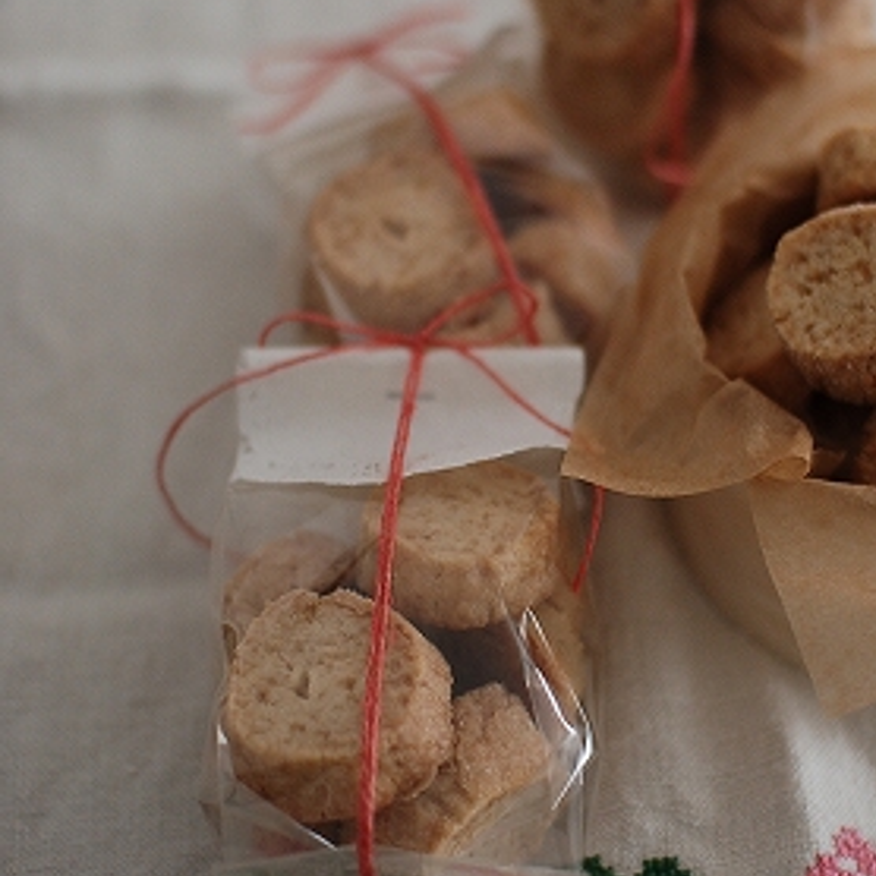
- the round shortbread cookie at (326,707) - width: 4 cm.
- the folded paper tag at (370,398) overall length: 7 cm.
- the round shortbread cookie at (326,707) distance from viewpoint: 40 cm.
